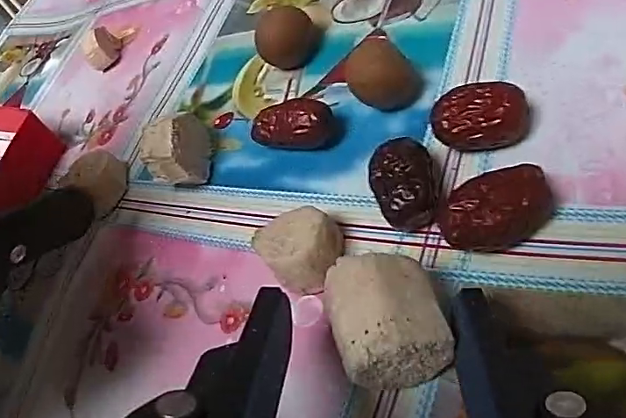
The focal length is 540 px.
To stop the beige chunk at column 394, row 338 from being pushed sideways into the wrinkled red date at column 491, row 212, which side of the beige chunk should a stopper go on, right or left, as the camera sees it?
right
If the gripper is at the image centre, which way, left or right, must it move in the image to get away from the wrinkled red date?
left
